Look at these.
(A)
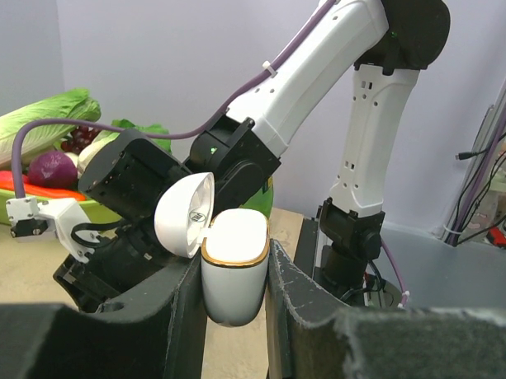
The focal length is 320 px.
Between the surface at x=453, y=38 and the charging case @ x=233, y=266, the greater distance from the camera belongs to the surface at x=453, y=38.
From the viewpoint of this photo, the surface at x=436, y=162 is 70 centimeters away.
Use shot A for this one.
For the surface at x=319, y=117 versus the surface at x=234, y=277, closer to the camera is the surface at x=234, y=277.
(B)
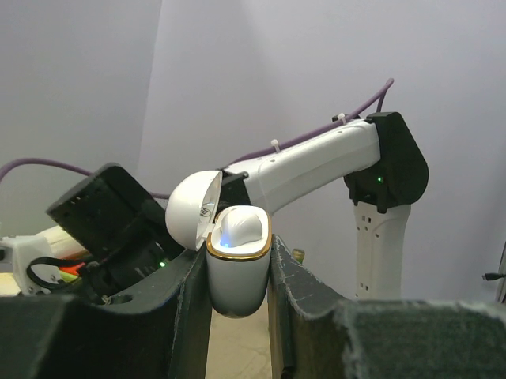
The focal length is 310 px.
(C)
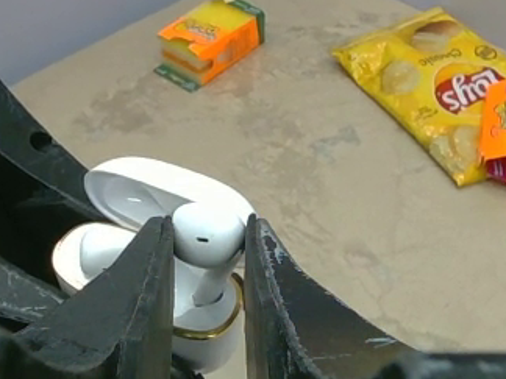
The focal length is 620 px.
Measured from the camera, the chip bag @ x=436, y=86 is 67 centimeters away.
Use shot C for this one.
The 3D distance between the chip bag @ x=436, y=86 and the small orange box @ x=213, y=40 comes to 25 centimeters.
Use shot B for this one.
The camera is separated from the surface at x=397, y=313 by 3 centimeters.
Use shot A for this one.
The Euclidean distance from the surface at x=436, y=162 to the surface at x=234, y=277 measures 73 centimeters.
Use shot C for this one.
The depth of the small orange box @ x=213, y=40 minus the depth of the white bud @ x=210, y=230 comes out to 56 centimeters.
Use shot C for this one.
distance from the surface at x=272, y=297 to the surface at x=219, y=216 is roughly 6 centimeters
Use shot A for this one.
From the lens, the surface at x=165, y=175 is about 27 centimeters away.
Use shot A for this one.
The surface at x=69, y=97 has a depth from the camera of 66 centimeters.
